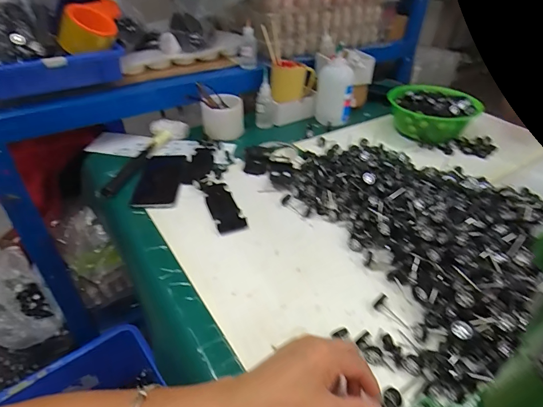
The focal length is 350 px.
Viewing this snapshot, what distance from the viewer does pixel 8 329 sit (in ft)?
3.144

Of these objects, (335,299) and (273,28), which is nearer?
(335,299)

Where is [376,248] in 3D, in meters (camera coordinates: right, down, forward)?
(0.154, 0.066, 0.516)

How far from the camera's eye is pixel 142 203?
573mm

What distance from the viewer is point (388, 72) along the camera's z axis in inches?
45.05

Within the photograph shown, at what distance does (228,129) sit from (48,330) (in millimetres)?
781

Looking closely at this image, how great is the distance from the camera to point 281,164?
0.680 m

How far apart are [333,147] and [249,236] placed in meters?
0.304

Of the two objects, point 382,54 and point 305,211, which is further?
point 382,54

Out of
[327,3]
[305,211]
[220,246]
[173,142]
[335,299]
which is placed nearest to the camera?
[335,299]

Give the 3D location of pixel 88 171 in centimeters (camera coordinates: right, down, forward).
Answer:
(-39.7, -7.0, 76.6)

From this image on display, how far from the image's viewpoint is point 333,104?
81.5 centimetres

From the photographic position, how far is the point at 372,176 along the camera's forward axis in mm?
582

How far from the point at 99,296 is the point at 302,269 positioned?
69.7 centimetres

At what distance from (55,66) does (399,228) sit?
0.647m

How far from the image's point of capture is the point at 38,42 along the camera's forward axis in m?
0.636

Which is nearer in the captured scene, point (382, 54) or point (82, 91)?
point (82, 91)

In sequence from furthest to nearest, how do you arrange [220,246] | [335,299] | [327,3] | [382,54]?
1. [382,54]
2. [327,3]
3. [220,246]
4. [335,299]

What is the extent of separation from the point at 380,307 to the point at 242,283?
174 mm

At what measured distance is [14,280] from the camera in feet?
3.646

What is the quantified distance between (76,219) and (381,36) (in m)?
0.966

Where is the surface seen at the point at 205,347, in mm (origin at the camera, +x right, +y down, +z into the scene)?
(-72, 158, 387)

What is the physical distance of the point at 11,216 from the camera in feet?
2.390
